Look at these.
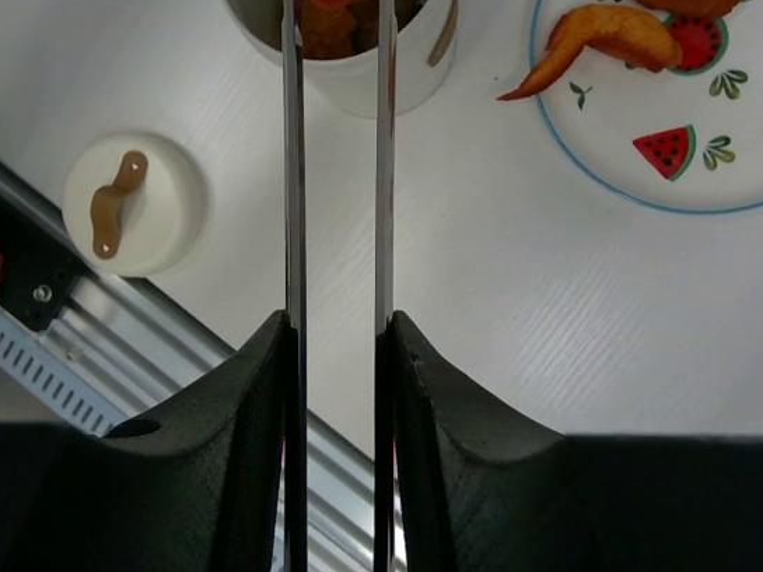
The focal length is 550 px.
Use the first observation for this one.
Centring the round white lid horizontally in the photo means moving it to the right.
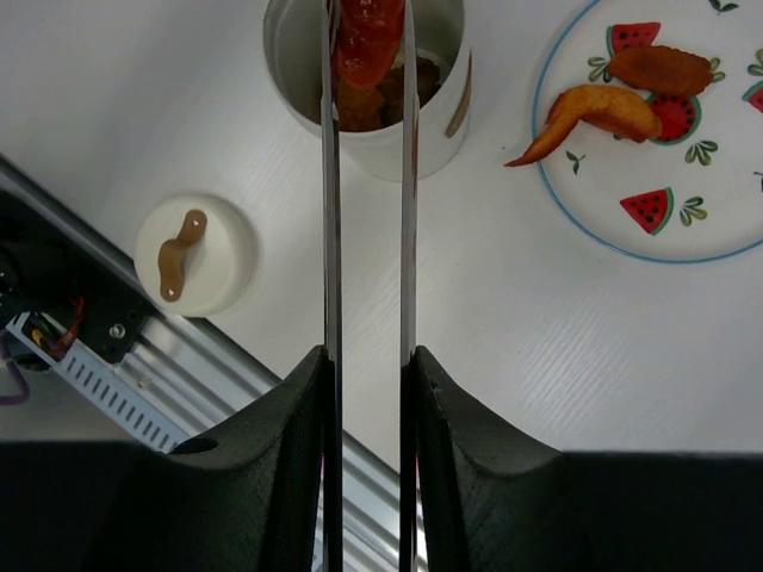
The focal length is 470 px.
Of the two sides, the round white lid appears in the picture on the left.
